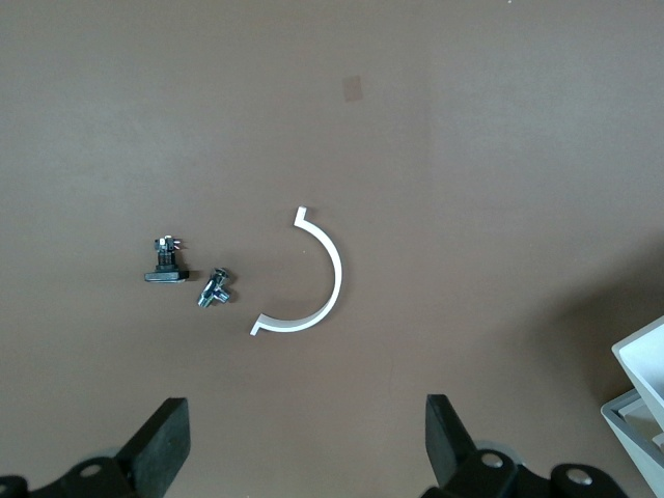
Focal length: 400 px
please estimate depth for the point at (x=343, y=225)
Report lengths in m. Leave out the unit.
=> 0.547
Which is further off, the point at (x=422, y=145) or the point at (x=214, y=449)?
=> point at (x=214, y=449)
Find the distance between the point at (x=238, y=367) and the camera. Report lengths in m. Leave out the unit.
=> 0.599
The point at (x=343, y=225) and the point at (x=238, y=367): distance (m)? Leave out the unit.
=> 0.266
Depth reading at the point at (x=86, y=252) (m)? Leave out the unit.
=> 0.583
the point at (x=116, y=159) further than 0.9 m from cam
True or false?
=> false
